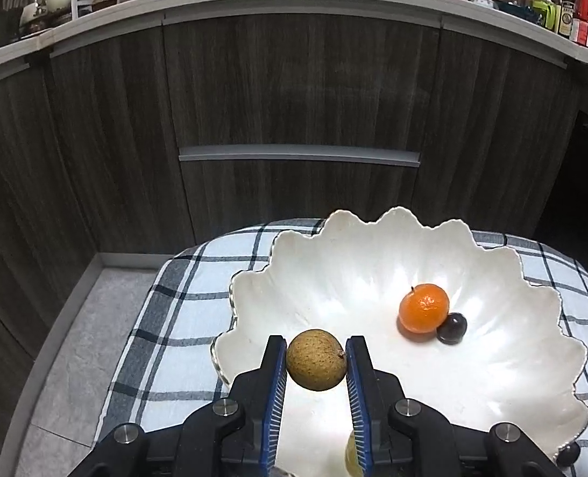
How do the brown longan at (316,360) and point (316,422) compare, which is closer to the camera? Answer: The brown longan at (316,360)
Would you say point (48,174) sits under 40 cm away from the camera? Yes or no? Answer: No
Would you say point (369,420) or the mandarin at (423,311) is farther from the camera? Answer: The mandarin at (423,311)
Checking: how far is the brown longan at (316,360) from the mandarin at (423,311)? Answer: 17.9 cm
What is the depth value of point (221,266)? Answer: 34.8 cm
